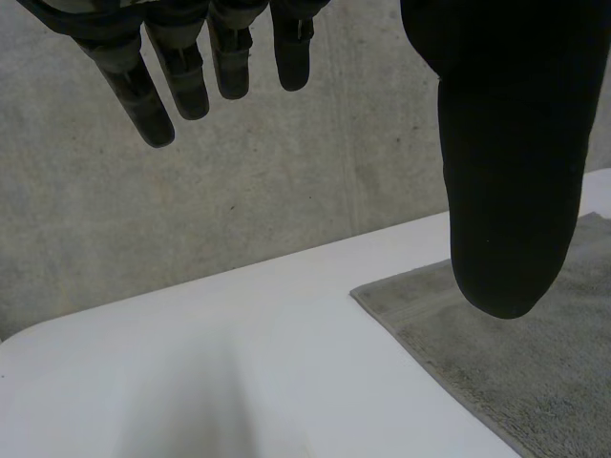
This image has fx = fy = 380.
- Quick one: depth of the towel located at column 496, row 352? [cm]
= 30.7
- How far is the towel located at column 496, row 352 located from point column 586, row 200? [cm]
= 51.3
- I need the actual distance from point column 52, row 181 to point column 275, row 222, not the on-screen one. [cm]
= 32.4
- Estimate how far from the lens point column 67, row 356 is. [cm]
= 43.8
